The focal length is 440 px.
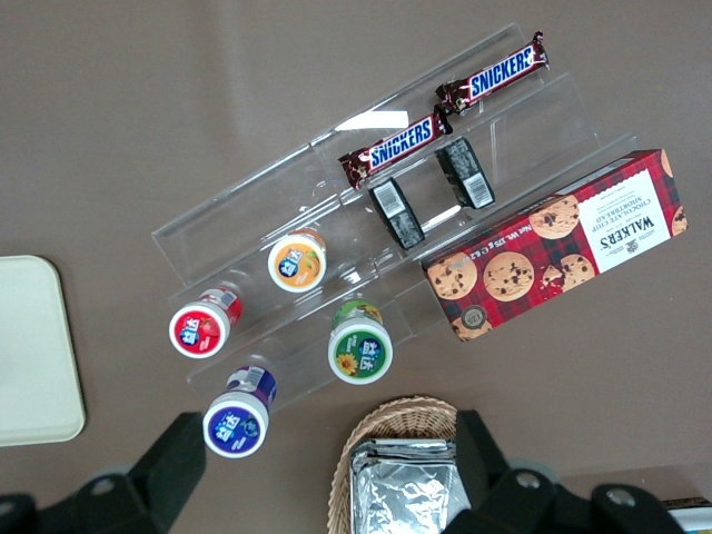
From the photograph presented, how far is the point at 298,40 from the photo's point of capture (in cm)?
54.1

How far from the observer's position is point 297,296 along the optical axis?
23.04 inches

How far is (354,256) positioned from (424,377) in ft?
0.645

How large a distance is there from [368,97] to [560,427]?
1.724 feet

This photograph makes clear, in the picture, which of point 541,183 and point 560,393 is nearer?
point 541,183

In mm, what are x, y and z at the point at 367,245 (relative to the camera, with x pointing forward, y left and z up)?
(584, -6, 24)

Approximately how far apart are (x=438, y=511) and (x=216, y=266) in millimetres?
423

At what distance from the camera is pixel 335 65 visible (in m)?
0.545

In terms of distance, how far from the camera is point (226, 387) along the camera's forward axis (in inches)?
16.37

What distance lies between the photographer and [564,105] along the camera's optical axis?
553 mm

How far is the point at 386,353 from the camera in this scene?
1.225 feet

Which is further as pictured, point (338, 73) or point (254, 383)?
point (338, 73)

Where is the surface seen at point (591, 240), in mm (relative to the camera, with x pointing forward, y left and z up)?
(411, -212, 21)

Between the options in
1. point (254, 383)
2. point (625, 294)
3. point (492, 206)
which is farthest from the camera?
point (625, 294)

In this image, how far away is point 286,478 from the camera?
63.1cm

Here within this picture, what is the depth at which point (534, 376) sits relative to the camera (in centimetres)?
61.6

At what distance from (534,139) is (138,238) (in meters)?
0.521

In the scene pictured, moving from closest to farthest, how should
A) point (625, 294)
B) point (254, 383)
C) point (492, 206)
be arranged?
point (254, 383) → point (492, 206) → point (625, 294)

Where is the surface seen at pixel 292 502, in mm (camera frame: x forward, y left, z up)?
(637, 102, -343)

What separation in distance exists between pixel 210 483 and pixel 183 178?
1.398 feet

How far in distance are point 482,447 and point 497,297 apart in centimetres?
32.4

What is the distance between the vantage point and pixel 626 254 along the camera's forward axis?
41.8 cm
